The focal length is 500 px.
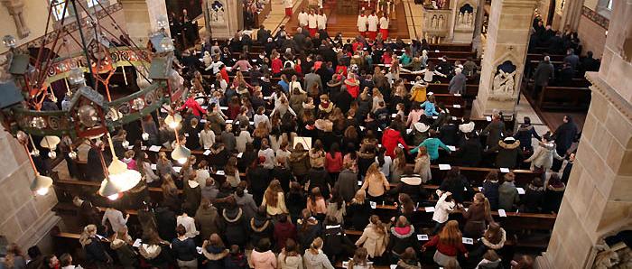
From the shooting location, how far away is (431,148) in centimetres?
880

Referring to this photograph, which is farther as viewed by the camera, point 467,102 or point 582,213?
point 467,102

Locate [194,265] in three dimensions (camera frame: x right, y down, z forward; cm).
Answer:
(-168, 182, 693)

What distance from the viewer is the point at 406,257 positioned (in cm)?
603

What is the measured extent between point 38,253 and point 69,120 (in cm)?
370

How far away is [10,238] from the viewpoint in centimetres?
765

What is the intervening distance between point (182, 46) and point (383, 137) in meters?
11.3

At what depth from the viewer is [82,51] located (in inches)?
236

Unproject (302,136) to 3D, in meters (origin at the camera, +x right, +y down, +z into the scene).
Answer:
(-0.26, 0.05, 10.01)

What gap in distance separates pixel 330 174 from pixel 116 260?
371 centimetres

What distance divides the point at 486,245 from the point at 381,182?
6.22 ft

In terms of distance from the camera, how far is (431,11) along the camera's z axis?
55.7 ft

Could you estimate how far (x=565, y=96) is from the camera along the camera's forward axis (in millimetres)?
12578

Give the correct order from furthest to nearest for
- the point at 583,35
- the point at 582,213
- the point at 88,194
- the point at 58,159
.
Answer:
1. the point at 583,35
2. the point at 58,159
3. the point at 88,194
4. the point at 582,213

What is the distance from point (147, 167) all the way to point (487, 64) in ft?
25.8

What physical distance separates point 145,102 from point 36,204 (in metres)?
5.00

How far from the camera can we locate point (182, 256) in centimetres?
680

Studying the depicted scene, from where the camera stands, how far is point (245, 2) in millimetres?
20469

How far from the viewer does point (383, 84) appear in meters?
11.2

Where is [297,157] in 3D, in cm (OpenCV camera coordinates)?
(-31, 39, 848)

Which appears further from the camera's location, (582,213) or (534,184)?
(534,184)

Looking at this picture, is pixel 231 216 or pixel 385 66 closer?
pixel 231 216

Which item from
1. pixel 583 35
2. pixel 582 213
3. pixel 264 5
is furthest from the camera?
pixel 264 5
